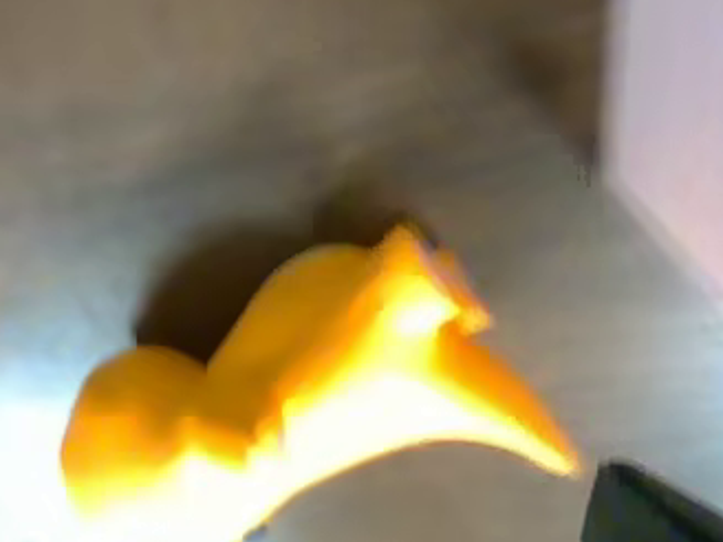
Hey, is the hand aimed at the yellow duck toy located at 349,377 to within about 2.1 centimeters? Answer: No
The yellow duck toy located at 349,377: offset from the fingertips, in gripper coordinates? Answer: 1.8 centimeters to the right; 3.8 centimeters down; 8.1 centimeters forward
